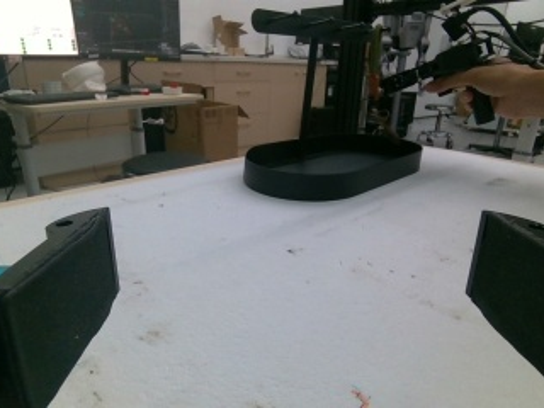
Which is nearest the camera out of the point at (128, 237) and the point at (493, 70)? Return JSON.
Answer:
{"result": "point at (128, 237)"}
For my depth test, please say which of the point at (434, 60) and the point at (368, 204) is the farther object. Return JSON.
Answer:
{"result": "point at (434, 60)"}
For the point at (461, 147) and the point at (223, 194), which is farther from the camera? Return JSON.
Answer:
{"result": "point at (461, 147)"}
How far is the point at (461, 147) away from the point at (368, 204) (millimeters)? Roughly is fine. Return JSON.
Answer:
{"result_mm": 3560}
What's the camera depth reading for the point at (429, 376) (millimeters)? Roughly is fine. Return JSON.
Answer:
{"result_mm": 176}
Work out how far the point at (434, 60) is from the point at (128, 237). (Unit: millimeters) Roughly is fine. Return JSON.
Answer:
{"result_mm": 437}
